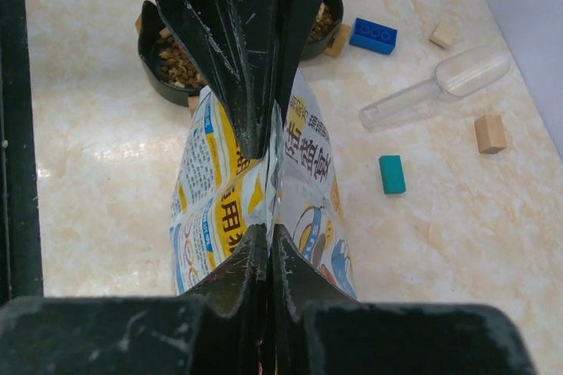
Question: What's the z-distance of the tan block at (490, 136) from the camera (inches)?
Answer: About 18.7 inches

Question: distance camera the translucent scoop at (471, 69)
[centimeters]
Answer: About 46.7 centimeters

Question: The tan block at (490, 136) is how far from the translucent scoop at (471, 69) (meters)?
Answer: About 0.095 meters

